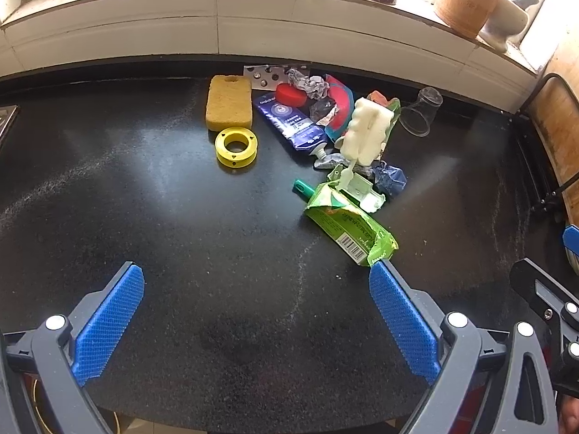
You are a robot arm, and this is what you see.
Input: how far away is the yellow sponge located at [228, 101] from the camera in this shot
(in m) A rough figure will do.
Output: 0.39 m
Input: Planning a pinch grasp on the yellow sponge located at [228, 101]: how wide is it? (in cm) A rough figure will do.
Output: 6 cm
